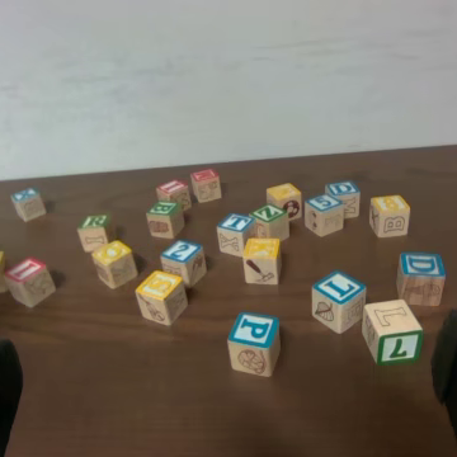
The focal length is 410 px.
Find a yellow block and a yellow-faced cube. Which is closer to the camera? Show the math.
Yellow block: at (114, 249), depth ≈ 39.6 cm
Yellow-faced cube: at (161, 291), depth ≈ 33.6 cm
Depths: 33.6 < 39.6
Closer: yellow-faced cube
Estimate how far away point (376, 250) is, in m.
0.399
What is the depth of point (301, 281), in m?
0.373
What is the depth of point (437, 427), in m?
0.245
